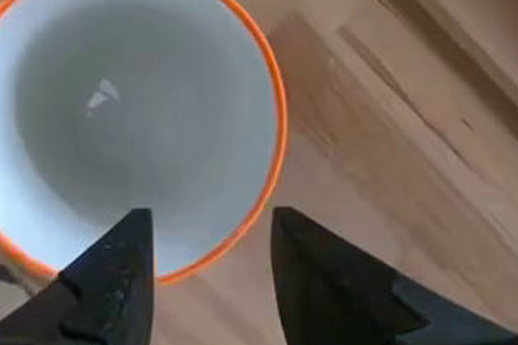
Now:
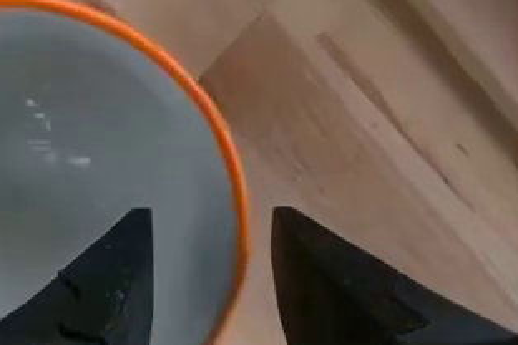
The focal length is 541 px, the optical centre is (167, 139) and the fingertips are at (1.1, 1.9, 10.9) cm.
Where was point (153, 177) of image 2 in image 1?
[212, 139]
